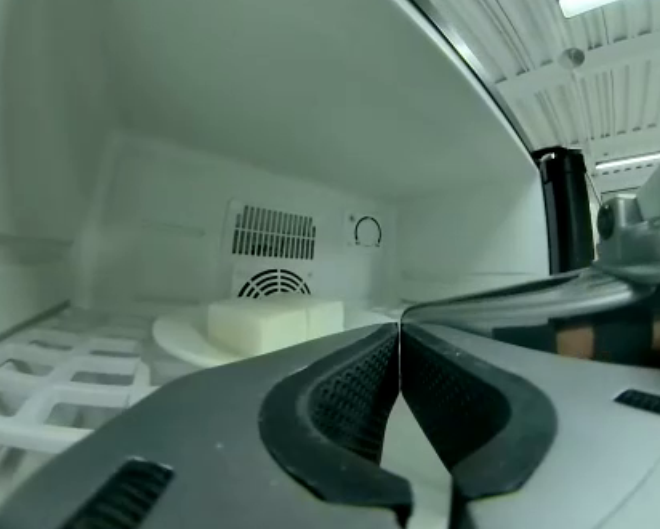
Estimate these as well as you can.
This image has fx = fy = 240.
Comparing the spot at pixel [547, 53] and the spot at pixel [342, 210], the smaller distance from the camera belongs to the spot at pixel [342, 210].
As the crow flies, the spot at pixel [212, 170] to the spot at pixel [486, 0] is 116.1 inches.
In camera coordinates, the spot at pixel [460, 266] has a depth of 10.5 inches.
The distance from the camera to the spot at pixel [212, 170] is 8.6 inches.
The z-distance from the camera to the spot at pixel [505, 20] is 47.8 inches.
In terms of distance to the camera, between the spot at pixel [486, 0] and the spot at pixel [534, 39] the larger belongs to the spot at pixel [534, 39].
